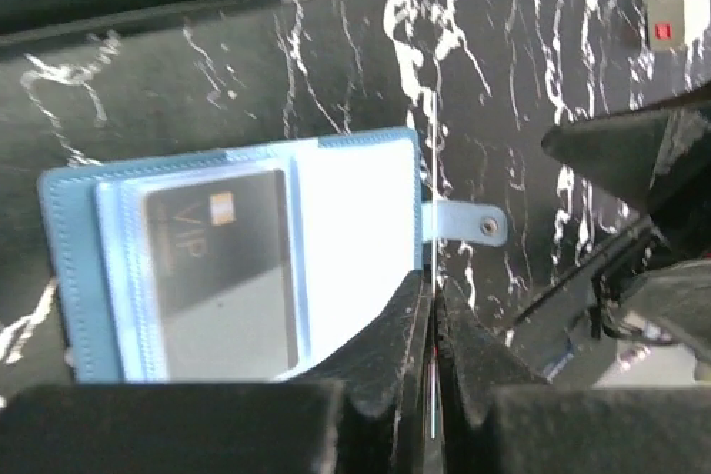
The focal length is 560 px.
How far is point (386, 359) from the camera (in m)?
0.086
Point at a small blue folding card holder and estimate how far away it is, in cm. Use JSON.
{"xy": [219, 264], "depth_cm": 20.2}
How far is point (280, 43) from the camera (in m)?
0.217
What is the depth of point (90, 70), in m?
0.170
